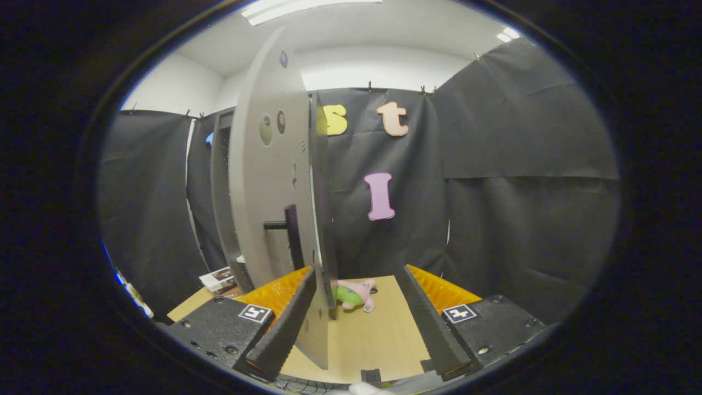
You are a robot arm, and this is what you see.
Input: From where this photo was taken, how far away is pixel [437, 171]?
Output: 105.7 centimeters
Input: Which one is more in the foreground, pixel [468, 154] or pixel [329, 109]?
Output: pixel [468, 154]
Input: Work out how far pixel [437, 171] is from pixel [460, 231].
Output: 46.6 centimeters
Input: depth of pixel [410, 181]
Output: 107.5 centimeters
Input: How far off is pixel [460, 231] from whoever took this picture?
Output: 94.0 centimeters
